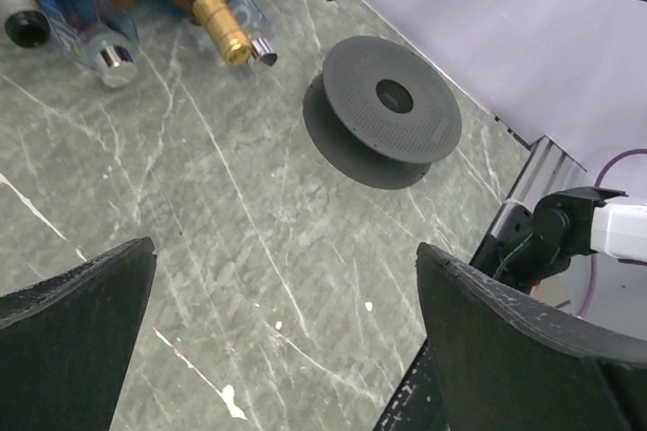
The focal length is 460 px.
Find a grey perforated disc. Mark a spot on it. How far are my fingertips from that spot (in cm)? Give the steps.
Where the fingertips would meet: pixel (283, 251), depth ≈ 14.9 cm
Grey perforated disc: pixel (413, 136), depth ≈ 55.0 cm
Forward = object depth − fingertip depth = 55.0 − 14.9 = 40.1 cm
Right of the fingertips ≈ 14.1 cm
Down from the fingertips ≈ -9.1 cm
Distance = √(forward² + right² + down²) = √(40.1² + 14.1² + (-9.1)²) = 43.5 cm
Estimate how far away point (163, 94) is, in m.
0.527
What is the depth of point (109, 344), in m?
0.115
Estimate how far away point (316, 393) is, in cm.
43.3
